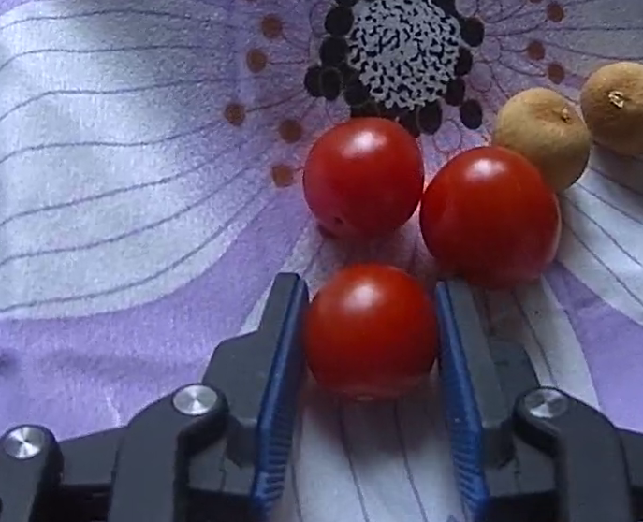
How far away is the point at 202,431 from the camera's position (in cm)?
8.0

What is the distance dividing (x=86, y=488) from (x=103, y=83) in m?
0.091

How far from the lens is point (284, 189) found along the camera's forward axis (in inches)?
5.34

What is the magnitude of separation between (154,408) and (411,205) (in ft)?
0.227

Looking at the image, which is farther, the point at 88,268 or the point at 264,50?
the point at 264,50

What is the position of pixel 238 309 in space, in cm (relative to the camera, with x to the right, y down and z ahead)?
(-1.8, 1.0, 12.0)

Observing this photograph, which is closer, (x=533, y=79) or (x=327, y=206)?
(x=327, y=206)

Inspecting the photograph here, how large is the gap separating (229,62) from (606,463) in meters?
0.118

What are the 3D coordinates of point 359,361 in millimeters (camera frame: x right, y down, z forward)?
(7, 19, 105)

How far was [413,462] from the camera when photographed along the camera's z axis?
0.115 metres

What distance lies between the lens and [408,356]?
10.6cm

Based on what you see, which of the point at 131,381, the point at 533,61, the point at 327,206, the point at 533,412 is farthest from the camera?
the point at 533,61

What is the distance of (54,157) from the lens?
11.1 cm

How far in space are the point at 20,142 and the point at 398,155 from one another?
8.2cm

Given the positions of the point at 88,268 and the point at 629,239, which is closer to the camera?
the point at 88,268

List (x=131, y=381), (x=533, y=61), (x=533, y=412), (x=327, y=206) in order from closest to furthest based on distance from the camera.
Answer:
1. (x=533, y=412)
2. (x=131, y=381)
3. (x=327, y=206)
4. (x=533, y=61)

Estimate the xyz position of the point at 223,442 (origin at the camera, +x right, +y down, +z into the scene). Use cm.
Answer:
(-1.5, 2.7, 8.1)

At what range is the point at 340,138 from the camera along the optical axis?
122mm

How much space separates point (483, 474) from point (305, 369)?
0.051m

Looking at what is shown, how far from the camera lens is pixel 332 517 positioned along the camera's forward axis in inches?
4.11

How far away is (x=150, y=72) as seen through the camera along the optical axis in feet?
0.428

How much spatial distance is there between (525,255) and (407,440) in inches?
1.82

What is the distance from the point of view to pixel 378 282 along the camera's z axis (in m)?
0.111
